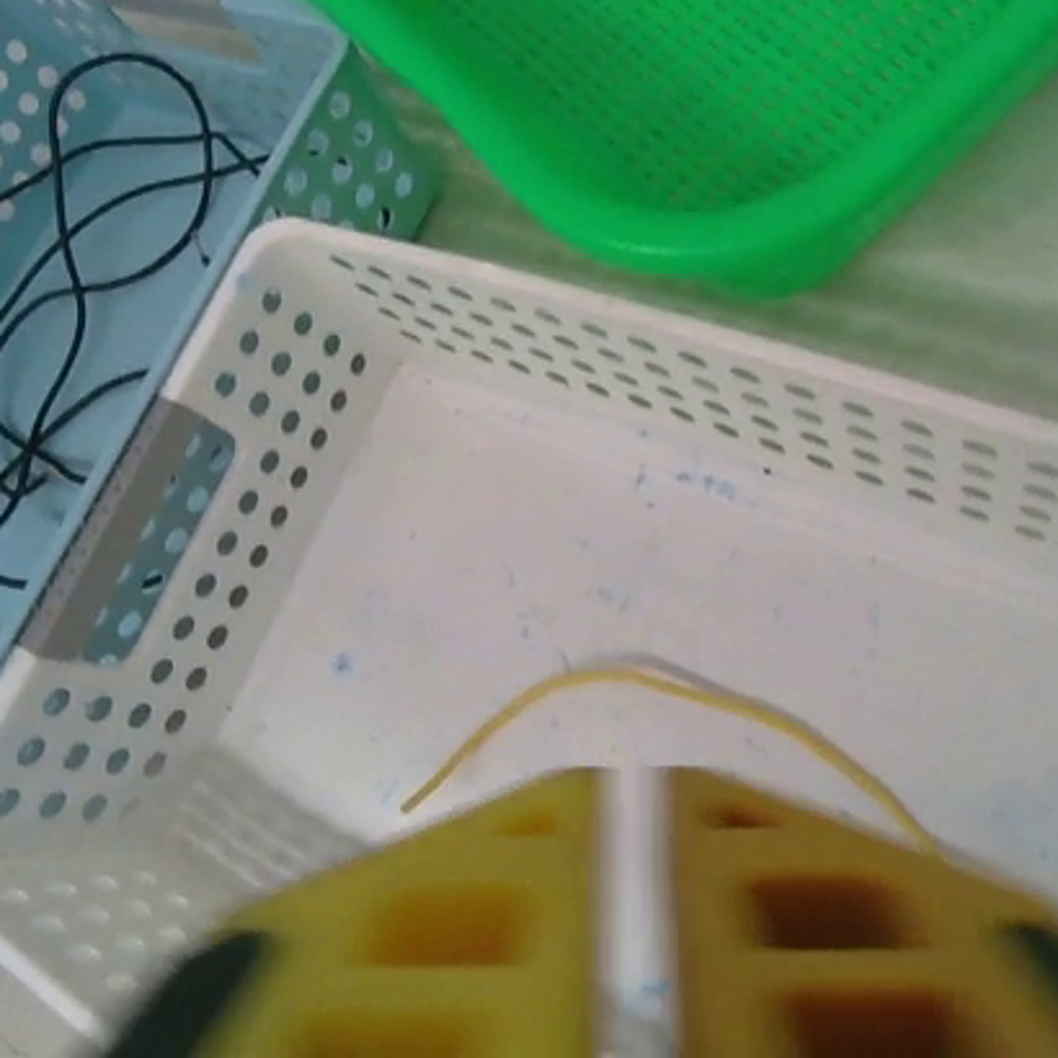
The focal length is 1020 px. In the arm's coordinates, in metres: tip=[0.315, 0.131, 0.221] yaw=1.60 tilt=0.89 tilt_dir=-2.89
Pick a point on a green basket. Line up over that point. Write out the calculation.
Green basket: at (716, 89)
Where the gripper would land: (822, 853)
Gap right in the picture: about -0.016 m
Gap up in the picture: about 0.261 m
Picture right, in the arm's axes = (cos(yaw), sin(yaw)) = (cos(1.60), sin(1.60)) = (-0.029, 1.000)
Picture up, in the arm's axes = (-sin(yaw), cos(yaw)) = (-1.000, -0.029)
Move = gap right * picture right + gap up * picture up = -0.016 * (-0.029, 1.000) + 0.261 * (-1.000, -0.029) = (-0.261, -0.024) m
Target = tip + move = (0.315, 0.131) + (-0.261, -0.024) = (0.054, 0.107) m
Distance to move = sqrt((-0.261)^2 + (-0.024)^2) = 0.262 m
Lined up already (within 0.02 m)? 0.262 >= 0.02, so no
